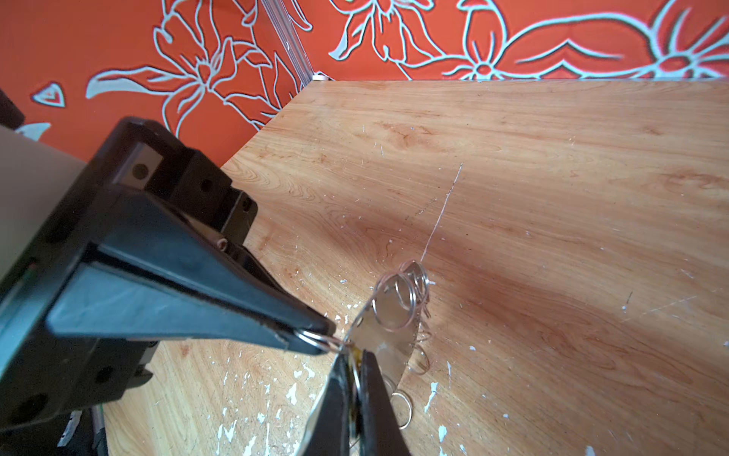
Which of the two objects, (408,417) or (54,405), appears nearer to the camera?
(54,405)

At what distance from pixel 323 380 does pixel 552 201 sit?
0.984 ft

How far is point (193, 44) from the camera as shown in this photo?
21.60 inches

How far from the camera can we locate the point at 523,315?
234mm

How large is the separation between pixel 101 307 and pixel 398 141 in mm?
418

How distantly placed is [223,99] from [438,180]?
1.918 ft

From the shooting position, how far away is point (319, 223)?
0.389 metres

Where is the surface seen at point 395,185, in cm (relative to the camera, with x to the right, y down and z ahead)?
(4.5, -5.9, 38.0)

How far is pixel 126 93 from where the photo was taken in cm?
49.2

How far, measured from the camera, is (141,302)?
3.03 inches

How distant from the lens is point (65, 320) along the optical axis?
7.3cm

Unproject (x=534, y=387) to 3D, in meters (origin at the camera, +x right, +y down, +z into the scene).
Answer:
(0.131, 0.115, 0.205)

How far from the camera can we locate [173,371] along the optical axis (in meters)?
0.326

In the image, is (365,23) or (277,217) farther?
(365,23)

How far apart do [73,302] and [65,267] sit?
0.43 inches

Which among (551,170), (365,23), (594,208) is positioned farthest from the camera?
(365,23)

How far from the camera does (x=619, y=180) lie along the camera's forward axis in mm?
273

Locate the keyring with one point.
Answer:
(388, 327)
